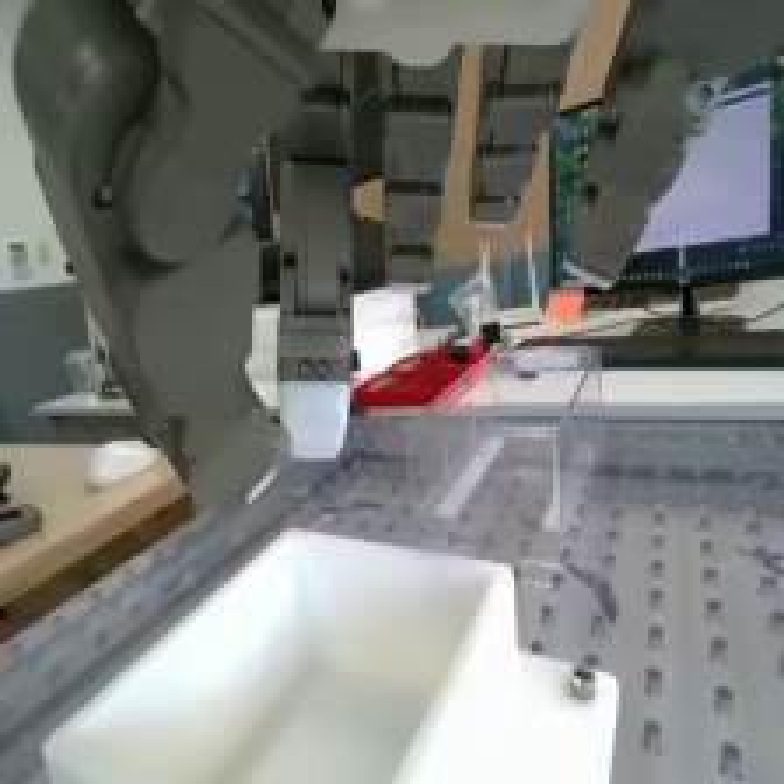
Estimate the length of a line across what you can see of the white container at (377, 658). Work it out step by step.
True span ≈ 12.4 cm
Edge pixels: (138, 658), (516, 658)
Span in the image = 516 - 138 = 378 px
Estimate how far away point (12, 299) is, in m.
2.797
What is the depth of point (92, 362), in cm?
161.6
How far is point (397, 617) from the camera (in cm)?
18.2
